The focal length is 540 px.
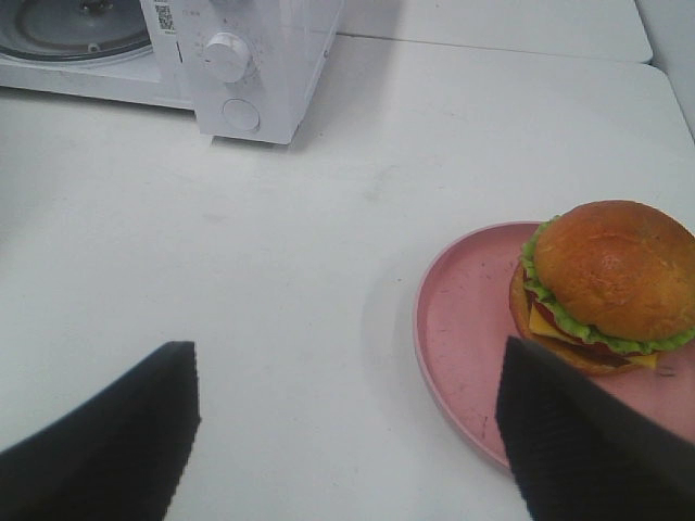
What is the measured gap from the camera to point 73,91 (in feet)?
1.788

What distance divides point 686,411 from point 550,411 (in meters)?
0.344

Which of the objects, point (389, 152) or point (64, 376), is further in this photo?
point (389, 152)

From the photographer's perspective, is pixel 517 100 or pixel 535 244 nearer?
pixel 535 244

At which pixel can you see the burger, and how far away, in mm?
(608, 281), 327 mm

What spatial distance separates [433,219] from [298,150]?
0.158 meters

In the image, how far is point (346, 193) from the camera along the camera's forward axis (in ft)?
1.666

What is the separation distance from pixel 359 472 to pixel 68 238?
1.025 ft

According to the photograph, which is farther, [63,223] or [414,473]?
[63,223]

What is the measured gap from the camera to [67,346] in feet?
1.311

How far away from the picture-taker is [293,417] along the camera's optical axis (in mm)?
367

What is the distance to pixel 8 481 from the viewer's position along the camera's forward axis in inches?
2.65

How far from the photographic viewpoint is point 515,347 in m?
0.113

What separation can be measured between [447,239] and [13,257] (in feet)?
1.198

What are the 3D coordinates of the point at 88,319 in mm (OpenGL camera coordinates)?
(-196, -61, -415)

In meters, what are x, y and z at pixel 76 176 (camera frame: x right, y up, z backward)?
(-0.257, 0.060, -0.519)

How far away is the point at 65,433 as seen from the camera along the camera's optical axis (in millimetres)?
79

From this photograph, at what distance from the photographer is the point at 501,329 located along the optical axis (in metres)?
0.409

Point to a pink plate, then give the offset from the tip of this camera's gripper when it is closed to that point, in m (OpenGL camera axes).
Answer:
(468, 325), offset (0.091, -0.034, -0.290)
